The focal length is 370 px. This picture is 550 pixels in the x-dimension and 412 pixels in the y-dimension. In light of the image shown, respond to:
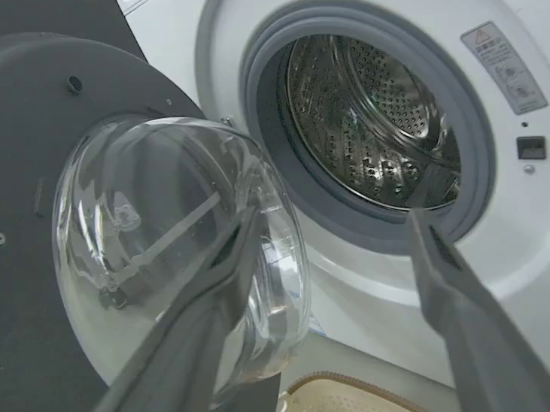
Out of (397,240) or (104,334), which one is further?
(397,240)

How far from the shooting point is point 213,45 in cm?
48.1

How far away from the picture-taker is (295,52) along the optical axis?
0.52 meters

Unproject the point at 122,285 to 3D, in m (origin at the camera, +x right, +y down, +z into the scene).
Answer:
(-0.108, 0.056, 0.279)

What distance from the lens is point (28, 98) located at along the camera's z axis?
0.28 meters

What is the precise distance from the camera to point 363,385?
544 mm

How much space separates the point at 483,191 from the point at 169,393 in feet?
1.17

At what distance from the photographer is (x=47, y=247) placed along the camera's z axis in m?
0.26

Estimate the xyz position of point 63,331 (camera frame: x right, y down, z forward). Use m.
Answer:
(-0.133, 0.079, 0.250)

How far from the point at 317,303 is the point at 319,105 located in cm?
37.3

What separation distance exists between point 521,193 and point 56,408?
39.0 cm

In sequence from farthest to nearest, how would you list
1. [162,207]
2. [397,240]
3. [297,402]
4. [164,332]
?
[297,402] → [397,240] → [162,207] → [164,332]

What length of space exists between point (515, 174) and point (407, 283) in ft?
0.82

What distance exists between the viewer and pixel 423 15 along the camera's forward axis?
11.06 inches

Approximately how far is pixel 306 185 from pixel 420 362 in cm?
36.5

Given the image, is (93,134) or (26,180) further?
(93,134)

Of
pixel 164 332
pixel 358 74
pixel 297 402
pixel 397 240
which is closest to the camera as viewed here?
pixel 164 332

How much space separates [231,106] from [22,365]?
1.314 feet

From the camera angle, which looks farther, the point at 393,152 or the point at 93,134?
the point at 393,152

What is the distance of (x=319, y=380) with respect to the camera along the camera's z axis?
59.7 centimetres

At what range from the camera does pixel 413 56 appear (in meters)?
0.30

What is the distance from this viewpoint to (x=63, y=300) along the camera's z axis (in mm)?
258

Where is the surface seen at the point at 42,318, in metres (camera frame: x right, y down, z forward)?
(-0.141, 0.068, 0.242)
